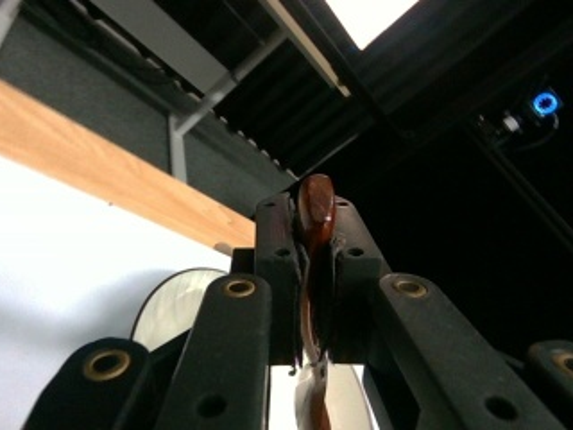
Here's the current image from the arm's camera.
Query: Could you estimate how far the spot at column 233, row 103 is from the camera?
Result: 2.26 metres
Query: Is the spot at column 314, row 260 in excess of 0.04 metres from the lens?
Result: yes
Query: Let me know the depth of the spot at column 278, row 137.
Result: 2.51 metres
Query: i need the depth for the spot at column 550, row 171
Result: 1.20 metres
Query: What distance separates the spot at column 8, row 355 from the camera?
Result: 0.16 metres
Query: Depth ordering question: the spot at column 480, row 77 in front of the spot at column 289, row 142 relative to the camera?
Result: yes
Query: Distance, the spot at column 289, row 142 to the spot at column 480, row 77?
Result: 1.44 metres
